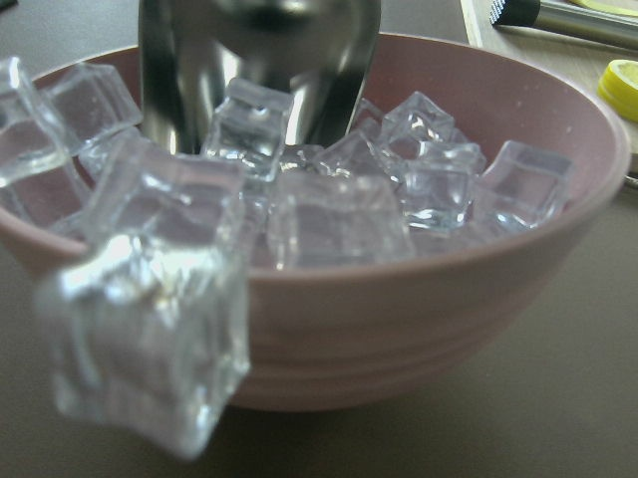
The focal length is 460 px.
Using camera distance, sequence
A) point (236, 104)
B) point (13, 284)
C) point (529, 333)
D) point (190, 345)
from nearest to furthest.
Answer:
point (190, 345), point (236, 104), point (13, 284), point (529, 333)

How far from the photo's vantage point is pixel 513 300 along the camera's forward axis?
0.389 feet

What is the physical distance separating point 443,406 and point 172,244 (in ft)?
0.52

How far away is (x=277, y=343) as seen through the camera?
100 millimetres

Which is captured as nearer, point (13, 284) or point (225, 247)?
point (225, 247)

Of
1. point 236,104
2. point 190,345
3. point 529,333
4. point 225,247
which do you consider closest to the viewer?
point 190,345

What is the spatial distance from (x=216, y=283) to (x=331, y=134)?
0.416ft

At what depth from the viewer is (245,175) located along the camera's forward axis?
0.503ft

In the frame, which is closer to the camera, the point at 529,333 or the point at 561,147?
the point at 561,147

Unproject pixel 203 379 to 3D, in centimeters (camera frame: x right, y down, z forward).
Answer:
(-2.3, 2.8, 9.2)

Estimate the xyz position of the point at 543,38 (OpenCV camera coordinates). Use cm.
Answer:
(20.8, -18.9, 42.9)

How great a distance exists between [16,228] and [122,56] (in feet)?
0.37

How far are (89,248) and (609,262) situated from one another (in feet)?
0.94

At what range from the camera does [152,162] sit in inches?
4.95

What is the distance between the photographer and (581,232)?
0.12m

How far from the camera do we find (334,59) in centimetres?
18.7

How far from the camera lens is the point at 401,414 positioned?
0.651 feet

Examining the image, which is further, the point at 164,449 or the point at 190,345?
the point at 164,449

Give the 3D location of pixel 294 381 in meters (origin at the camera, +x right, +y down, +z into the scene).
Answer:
(-0.006, 0.035, 0.115)

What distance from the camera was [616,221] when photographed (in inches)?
11.81

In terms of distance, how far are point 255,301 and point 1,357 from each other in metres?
0.16

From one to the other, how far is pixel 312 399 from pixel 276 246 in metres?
0.04

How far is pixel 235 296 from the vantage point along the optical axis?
0.09 metres
